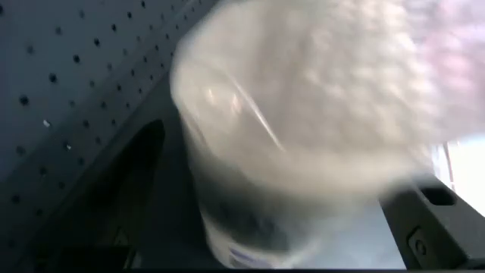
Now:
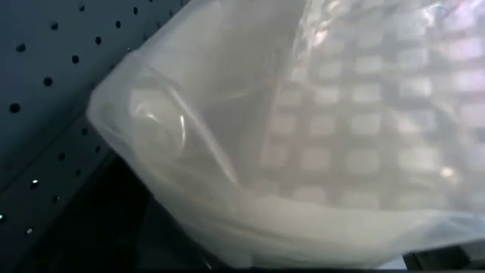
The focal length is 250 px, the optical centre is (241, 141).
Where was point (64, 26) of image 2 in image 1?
[66, 30]
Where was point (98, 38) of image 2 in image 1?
[96, 39]
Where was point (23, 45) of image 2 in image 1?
[31, 47]
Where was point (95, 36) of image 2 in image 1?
[94, 37]
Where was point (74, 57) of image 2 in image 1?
[75, 57]
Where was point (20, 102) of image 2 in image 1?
[27, 95]
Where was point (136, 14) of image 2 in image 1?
[130, 17]
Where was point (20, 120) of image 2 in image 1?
[31, 110]
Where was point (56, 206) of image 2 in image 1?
[63, 189]
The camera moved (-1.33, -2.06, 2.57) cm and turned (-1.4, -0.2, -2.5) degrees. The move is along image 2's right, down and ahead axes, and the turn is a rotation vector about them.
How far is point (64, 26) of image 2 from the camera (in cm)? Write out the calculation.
Same point in image 1: (66, 30)
Lens distortion: small
Corrected for the turn = (66, 30) rotated by (1.4, 0.2, 2.5) degrees = (70, 15)
Disparity in y = 15 - 26 = -11 px
Pixels from centre = 15 - 141 = -126 px
Depth = (focal length * move down - pixels from centre * move ahead) / disparity = (250 * (-2.06) - (-126) * 2.57) / (-11) = (-515 - (-323.82)) / (-11) = -191.18 / (-11) = 17.4 cm
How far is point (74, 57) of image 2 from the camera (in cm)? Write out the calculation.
Same point in image 1: (75, 57)
Lens distortion: small
Corrected for the turn = (75, 57) rotated by (1.4, 0.2, 2.5) degrees = (79, 43)
Disparity in y = 43 - 57 = -14 px
Pixels from centre = 43 - 141 = -98 px
Depth = (focal length * move down - pixels from centre * move ahead) / disparity = (250 * (-2.06) - (-98) * 2.57) / (-14) = (-515 - (-251.86)) / (-14) = -263.14 / (-14) = 18.8 cm
